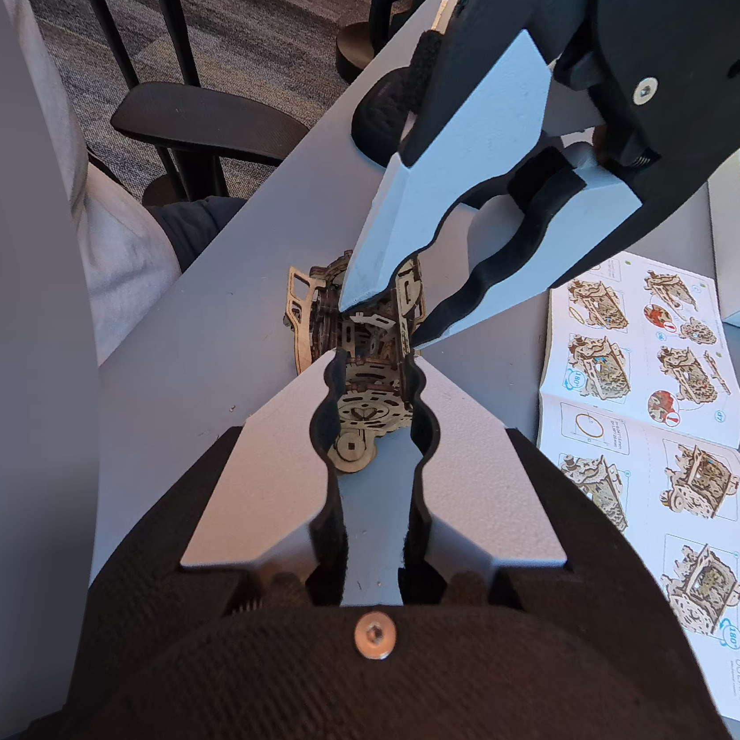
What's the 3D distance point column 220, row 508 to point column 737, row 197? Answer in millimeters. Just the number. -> 452
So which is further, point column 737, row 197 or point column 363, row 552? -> point column 737, row 197
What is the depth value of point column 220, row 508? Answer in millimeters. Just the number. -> 73
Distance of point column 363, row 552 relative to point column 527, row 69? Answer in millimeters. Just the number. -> 205
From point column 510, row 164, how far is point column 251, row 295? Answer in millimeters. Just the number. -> 186
